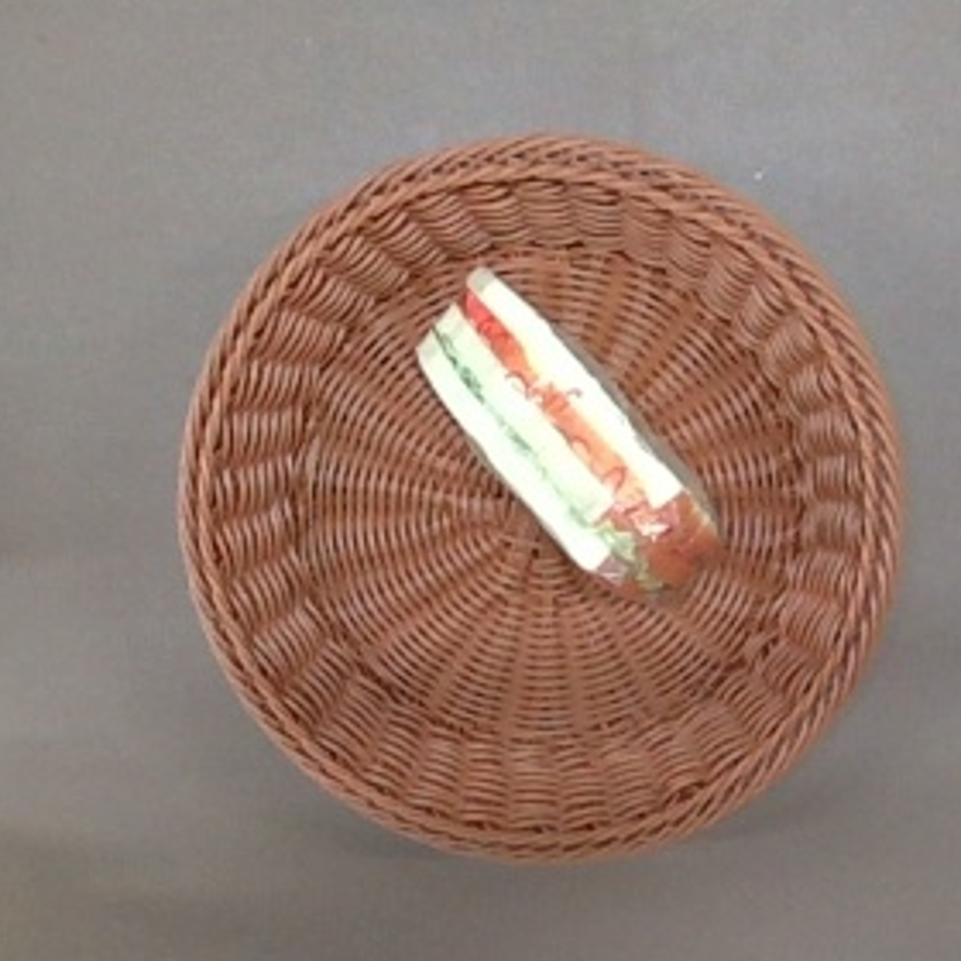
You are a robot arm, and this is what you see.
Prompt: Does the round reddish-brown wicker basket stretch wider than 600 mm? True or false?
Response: False

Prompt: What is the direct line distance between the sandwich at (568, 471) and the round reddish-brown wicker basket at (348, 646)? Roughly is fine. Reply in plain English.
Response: The sandwich and the round reddish-brown wicker basket sit about 171 mm from each other.

